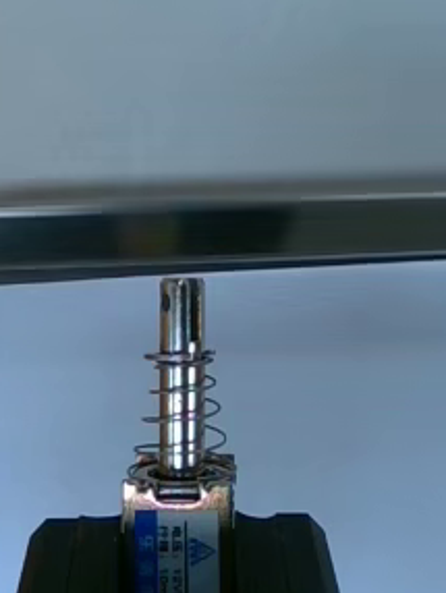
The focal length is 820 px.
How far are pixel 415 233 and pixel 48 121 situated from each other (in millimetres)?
78

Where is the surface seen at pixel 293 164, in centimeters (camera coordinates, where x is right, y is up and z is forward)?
(1.6, 2.9, 17.9)

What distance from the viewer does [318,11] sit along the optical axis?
167 millimetres

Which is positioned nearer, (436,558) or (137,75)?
(137,75)

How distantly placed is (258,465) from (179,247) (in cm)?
7.5

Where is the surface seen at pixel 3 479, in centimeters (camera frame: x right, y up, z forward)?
(-5.2, -4.3, 19.9)

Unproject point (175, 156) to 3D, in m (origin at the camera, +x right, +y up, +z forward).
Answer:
(-0.010, 0.030, 0.175)

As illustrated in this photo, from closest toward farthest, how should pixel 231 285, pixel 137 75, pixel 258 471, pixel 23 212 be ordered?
pixel 23 212 < pixel 137 75 < pixel 231 285 < pixel 258 471

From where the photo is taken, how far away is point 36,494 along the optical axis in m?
0.20

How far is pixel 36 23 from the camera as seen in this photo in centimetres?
16.0

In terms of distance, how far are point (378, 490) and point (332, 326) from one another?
0.05m

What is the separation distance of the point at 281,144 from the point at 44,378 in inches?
2.98

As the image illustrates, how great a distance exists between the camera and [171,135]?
0.568 ft

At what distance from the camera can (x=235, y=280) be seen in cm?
18.7

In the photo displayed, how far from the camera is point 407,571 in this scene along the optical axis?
0.23 m

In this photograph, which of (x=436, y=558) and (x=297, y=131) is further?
(x=436, y=558)

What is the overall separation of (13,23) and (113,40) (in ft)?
0.07

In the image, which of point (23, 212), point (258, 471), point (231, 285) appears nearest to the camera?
point (23, 212)

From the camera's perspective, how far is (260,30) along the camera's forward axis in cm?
16.7

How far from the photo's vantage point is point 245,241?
153 mm

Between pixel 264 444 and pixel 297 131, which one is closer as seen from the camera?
pixel 297 131

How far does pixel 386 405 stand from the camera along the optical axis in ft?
0.67

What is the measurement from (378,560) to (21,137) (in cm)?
14.0
